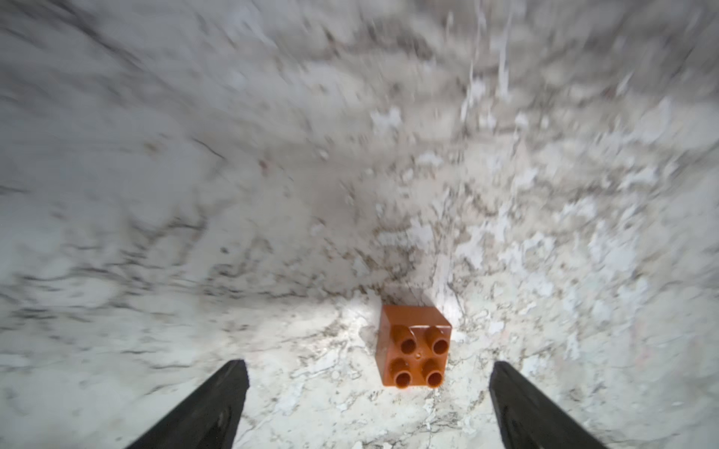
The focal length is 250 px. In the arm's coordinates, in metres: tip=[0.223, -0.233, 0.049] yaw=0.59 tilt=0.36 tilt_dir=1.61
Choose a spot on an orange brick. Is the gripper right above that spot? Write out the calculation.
Orange brick: pixel (415, 331)
Where the gripper would land: (347, 315)
Error right in the image ≈ 0.029 m
Error up in the image ≈ 0.001 m
Image right, in the arm's axes = (cos(yaw), sin(yaw)) = (cos(0.59), sin(0.59)) = (0.831, 0.556)
Image up, in the arm's axes = (-sin(yaw), cos(yaw)) = (-0.556, 0.831)
Move = error right · image right + error up · image up = 0.029 · (0.831, 0.556) + 0.001 · (-0.556, 0.831) = (0.024, 0.017) m
Goal = tip + move = (0.223, -0.233) + (0.024, 0.017) = (0.247, -0.216) m
Distance to move = √(0.024² + 0.017²) = 0.029 m
Lined up (within 0.02 m)? 0.029 ≥ 0.02, so no
